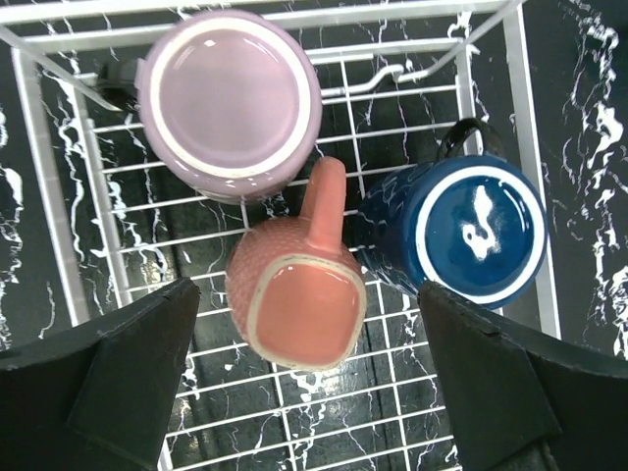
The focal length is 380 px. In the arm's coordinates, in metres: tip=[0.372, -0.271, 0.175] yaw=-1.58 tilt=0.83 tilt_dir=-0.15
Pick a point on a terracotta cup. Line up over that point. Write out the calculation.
Terracotta cup: at (295, 285)
Spot straight below the gripper: (305, 283)
Gap right in the image ≈ -0.004 m
Gap up in the image ≈ -0.001 m
Image right, in the arm's axes = (cos(yaw), sin(yaw)) = (cos(-1.58), sin(-1.58)) = (-0.009, -1.000)
Image up, in the arm's axes = (-sin(yaw), cos(yaw)) = (1.000, -0.009)
Move = gap right * image right + gap up * image up = -0.004 * (-0.009, -1.000) + (-0.001) * (1.000, -0.009) = (-0.001, 0.004) m
Goal = tip + move = (0.372, -0.271) + (-0.001, 0.004) = (0.371, -0.267) m
Length of the move = sqrt((-0.001)^2 + 0.004^2) = 0.004 m
Lined up before the move (within 0.02 m)? 0.004 < 0.02, so yes
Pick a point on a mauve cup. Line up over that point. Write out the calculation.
Mauve cup: at (230, 102)
Spot straight below the gripper: (305, 283)
Gap right in the image ≈ -0.034 m
Gap up in the image ≈ 0.079 m
Image right, in the arm's axes = (cos(yaw), sin(yaw)) = (cos(-1.58), sin(-1.58)) = (-0.009, -1.000)
Image up, in the arm's axes = (-sin(yaw), cos(yaw)) = (1.000, -0.009)
Move = gap right * image right + gap up * image up = -0.034 * (-0.009, -1.000) + 0.079 * (1.000, -0.009) = (0.079, 0.033) m
Goal = tip + move = (0.372, -0.271) + (0.079, 0.033) = (0.451, -0.238) m
Length of the move = sqrt(0.079^2 + 0.033^2) = 0.086 m
Lined up before the move (within 0.02 m)? 0.086 >= 0.02, so no
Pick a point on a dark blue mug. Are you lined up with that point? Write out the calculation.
Dark blue mug: at (454, 221)
Spot straight below the gripper: (305, 283)
Gap right in the image ≈ 0.078 m
Gap up in the image ≈ 0.028 m
Image right, in the arm's axes = (cos(yaw), sin(yaw)) = (cos(-1.58), sin(-1.58)) = (-0.009, -1.000)
Image up, in the arm's axes = (-sin(yaw), cos(yaw)) = (1.000, -0.009)
Move = gap right * image right + gap up * image up = 0.078 * (-0.009, -1.000) + 0.028 * (1.000, -0.009) = (0.027, -0.078) m
Goal = tip + move = (0.372, -0.271) + (0.027, -0.078) = (0.399, -0.349) m
Length of the move = sqrt(0.027^2 + (-0.078)^2) = 0.083 m
Lined up (within 0.02 m)? 0.083 >= 0.02, so no
